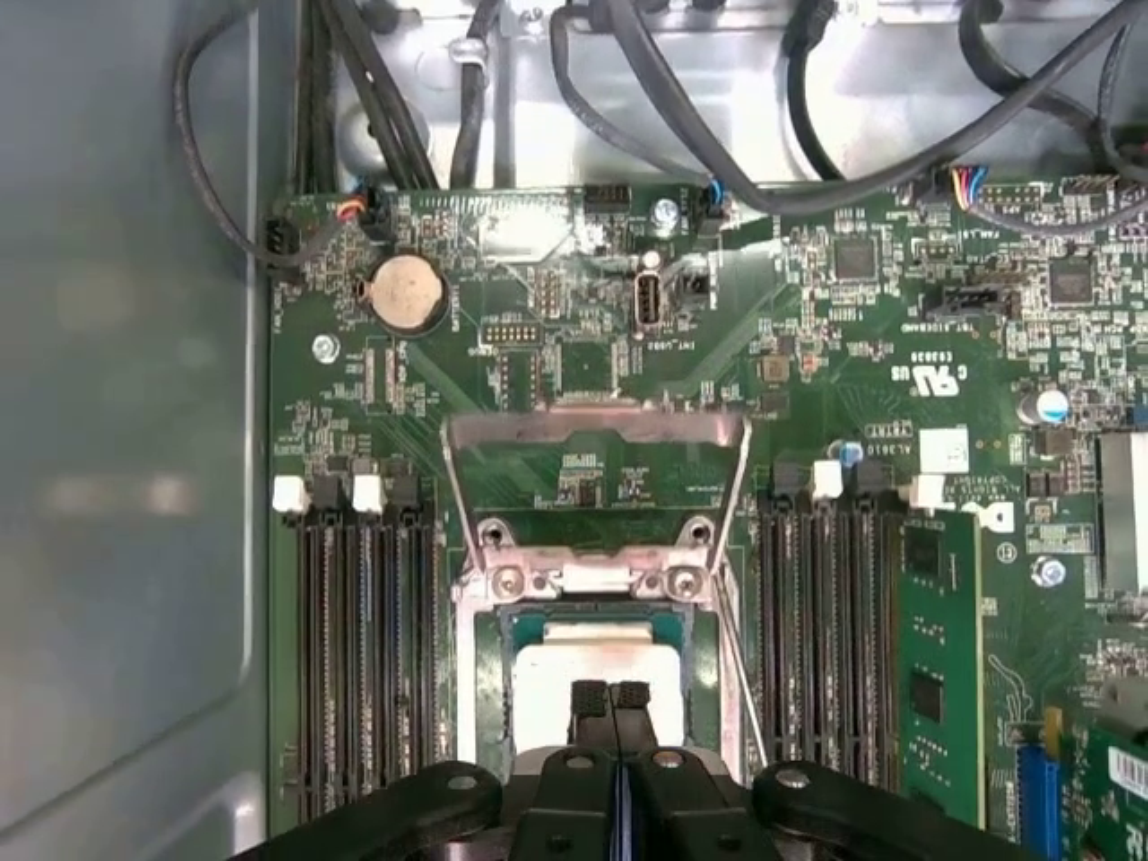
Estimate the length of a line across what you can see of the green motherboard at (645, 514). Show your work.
True size: about 21.7 cm
Opposite edges: (273, 502), (1103, 529)
Size in pixels = sqrt((1103 - 273)^2 + (529 - 502)^2) = 830 px
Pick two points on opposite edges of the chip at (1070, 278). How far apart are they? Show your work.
True size: about 1.3 cm
Opposite edges: (1070, 257), (1070, 304)
Size in pixels = 304 - 257 = 47 px
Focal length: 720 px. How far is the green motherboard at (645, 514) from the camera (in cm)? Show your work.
Depth = focal length * true size / size in pixels = 720 * 21.7 / 830 = 18.8 cm
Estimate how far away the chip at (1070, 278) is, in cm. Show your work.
Depth = focal length * true size / size in pixels = 720 * 1.3 / 47 = 19.9 cm
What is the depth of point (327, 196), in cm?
20.0
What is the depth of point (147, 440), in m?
0.148
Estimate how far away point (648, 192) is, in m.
0.196
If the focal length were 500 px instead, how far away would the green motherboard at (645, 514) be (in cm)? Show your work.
Depth = focal length * true size / size in pixels = 500 * 21.7 / 830 = 13.1 cm
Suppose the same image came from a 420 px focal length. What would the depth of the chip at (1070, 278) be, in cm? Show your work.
Depth = focal length * true size / size in pixels = 420 * 1.3 / 47 = 11.6 cm
